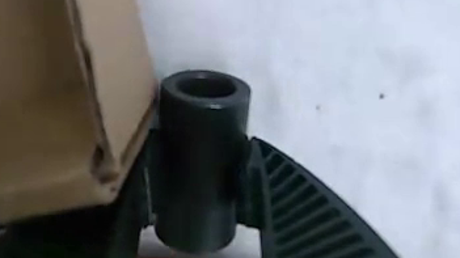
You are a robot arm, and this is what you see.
1. What is the length of the black sleeve at x=201, y=156 at its widest or tallest, whichever is longer? Use millimeters.
That's around 38 mm.
2. Can you tell whether the black sleeve at x=201, y=156 is broader than 8.7 mm? Return a boolean.
true
